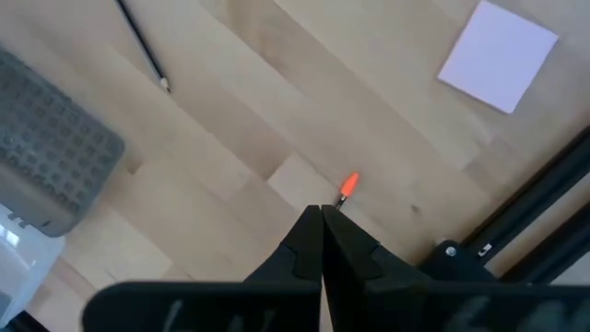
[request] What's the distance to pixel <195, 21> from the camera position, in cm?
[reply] 29.7 cm
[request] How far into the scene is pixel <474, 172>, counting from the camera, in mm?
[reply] 294 mm
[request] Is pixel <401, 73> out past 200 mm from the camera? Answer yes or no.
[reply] Yes
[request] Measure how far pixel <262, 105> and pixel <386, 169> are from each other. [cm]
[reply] 14.1 cm
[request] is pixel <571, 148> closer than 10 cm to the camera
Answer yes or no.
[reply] No
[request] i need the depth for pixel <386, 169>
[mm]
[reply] 301 mm
